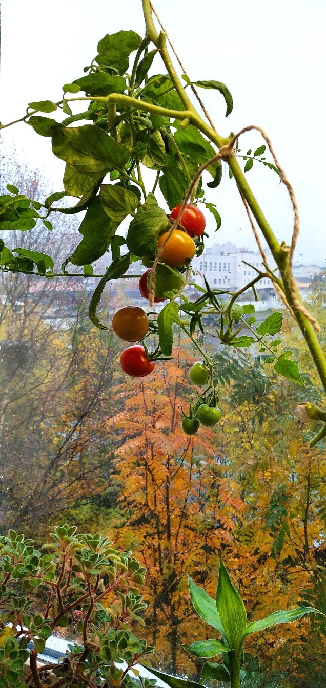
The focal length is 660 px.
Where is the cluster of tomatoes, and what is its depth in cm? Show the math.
Pixel: (139, 320)
Edges: (176, 206), (185, 431)
Apparent size = √((185 − 176)² + (431 − 206)²) = 225 px
True size ≈ 22.0 cm
Distance = focal length × true size ÷ apparent size = 660 × 22.0 ÷ 225 = 64.5 cm
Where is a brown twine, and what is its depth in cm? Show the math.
Pixel: (294, 230)
Edges: (259, 126), (317, 331)
Apparent size = √((317 − 259)² + (331 − 126)²) = 213 px
True size ≈ 15.6 cm
Distance = focal length × true size ÷ apparent size = 660 × 15.6 ÷ 213 = 48.3 cm
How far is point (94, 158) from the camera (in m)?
0.564
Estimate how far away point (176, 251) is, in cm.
56.8
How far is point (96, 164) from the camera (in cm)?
56.8
